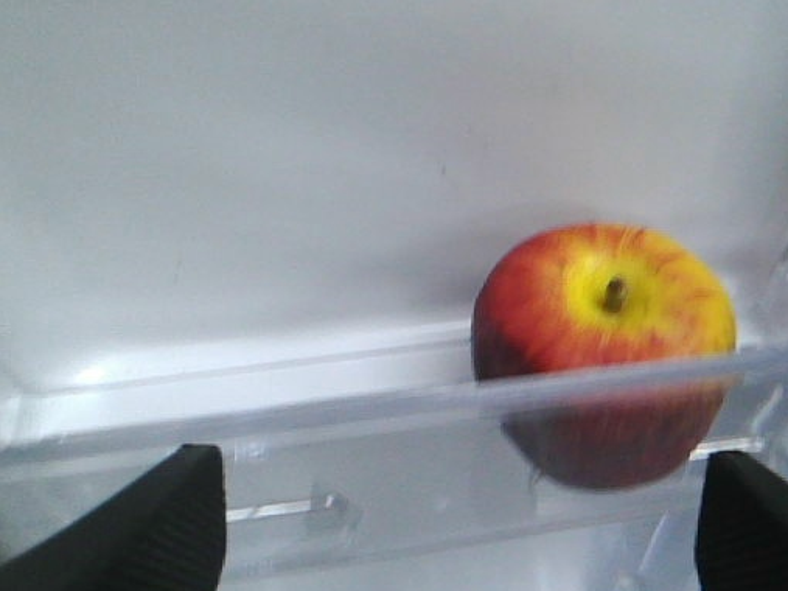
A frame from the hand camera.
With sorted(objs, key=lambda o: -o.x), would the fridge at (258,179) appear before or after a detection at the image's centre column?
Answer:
after
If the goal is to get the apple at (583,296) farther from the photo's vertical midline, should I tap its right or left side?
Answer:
left
